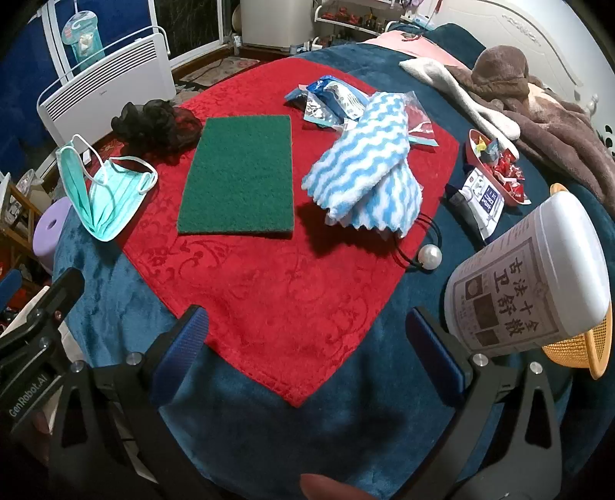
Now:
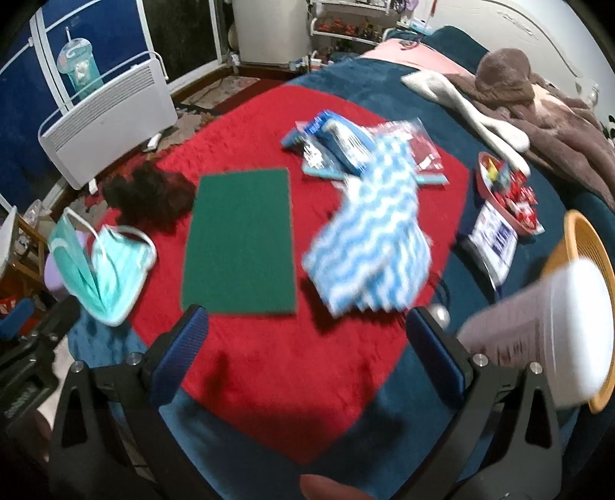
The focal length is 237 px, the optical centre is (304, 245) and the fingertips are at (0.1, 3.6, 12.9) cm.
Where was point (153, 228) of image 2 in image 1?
[157, 160]
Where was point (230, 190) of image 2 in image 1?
[234, 131]
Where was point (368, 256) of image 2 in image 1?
[365, 171]
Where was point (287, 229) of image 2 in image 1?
[287, 162]
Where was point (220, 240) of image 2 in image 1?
[222, 168]
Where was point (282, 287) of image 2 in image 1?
[281, 208]
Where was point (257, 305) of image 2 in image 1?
[255, 223]
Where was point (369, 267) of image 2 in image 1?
[365, 180]
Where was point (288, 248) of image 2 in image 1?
[287, 177]
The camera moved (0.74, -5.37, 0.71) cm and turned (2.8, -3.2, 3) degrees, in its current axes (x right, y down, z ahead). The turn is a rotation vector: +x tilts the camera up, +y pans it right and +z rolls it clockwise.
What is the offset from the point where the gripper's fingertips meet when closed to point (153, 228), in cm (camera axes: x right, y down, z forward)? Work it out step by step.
Same point in image 1: (157, 160)
Lens distortion: too large to triangulate
Depth by eye ≈ 20.9 cm
Right of the camera ≈ -15.6 cm
Down from the camera ≈ -1.8 cm
Offset = (right, down, depth) - fingertips = (-15.6, -1.8, 20.9) - (0.1, 3.6, 12.9) = (-15.7, -5.4, 8.0) cm
If I closed now, would that point be between the fingertips? no
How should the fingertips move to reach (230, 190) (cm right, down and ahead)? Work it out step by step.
Same point in image 1: (234, 131)
Lens distortion: too large to triangulate
Depth by eye ≈ 22.7 cm
Right of the camera ≈ -7.4 cm
Down from the camera ≈ -5.6 cm
Offset = (right, down, depth) - fingertips = (-7.4, -5.6, 22.7) - (0.1, 3.6, 12.9) = (-7.5, -9.2, 9.8) cm
If I closed now, would that point be between the fingertips? no
